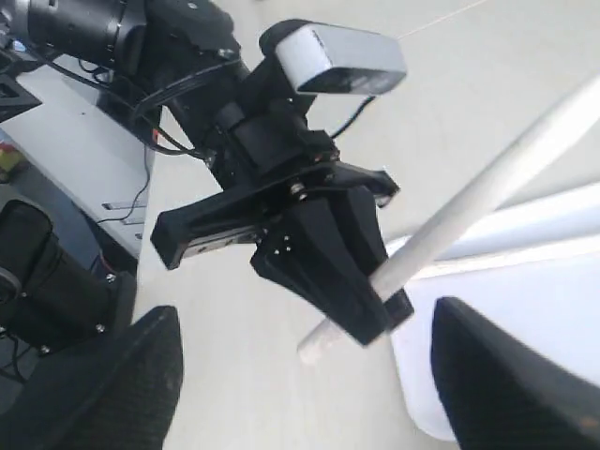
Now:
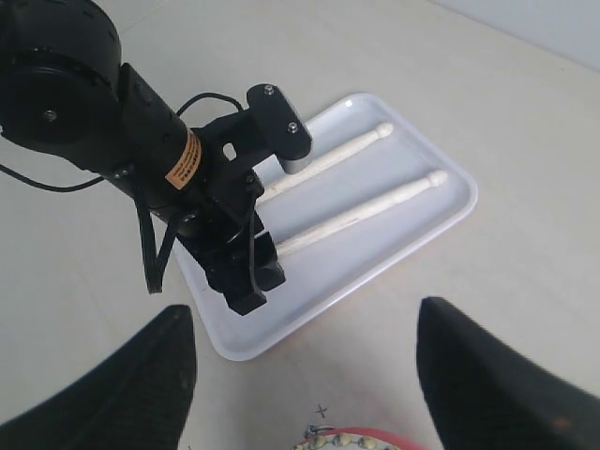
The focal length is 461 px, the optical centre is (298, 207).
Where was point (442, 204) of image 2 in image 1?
out of view
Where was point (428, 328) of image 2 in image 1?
on the gripper
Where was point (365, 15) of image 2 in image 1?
out of view
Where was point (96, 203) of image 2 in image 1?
hidden
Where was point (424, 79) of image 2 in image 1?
out of view
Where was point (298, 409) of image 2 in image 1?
out of view
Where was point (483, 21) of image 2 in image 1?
out of view
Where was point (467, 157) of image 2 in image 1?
out of view
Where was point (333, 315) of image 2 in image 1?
hidden
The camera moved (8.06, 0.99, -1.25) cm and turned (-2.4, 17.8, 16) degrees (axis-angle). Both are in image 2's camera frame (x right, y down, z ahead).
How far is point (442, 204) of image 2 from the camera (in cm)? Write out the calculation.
Match in image 1: out of view, so can't triangulate
Depth by eye ~ 39.7 cm
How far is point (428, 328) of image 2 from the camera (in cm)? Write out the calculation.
Match in image 1: it moves with the camera, so can't triangulate
Depth by eye ~ 10.8 cm
